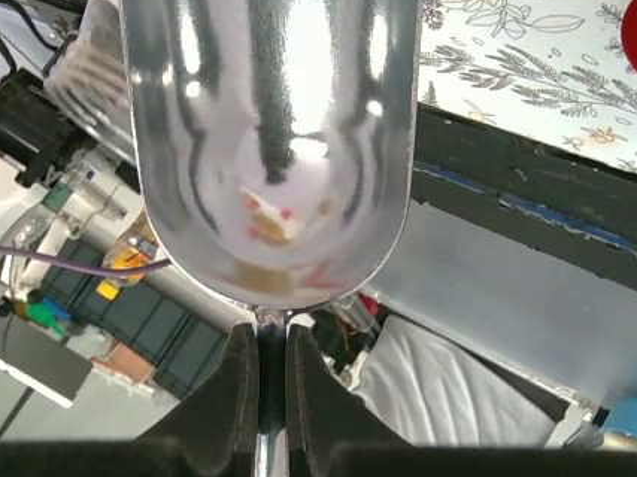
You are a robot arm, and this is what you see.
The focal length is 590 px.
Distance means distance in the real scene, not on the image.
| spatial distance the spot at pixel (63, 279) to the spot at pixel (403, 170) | 306.0 cm. |
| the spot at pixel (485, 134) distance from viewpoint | 33.3 cm. |
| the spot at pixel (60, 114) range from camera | 47.4 cm. |
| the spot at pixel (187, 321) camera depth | 262.1 cm. |
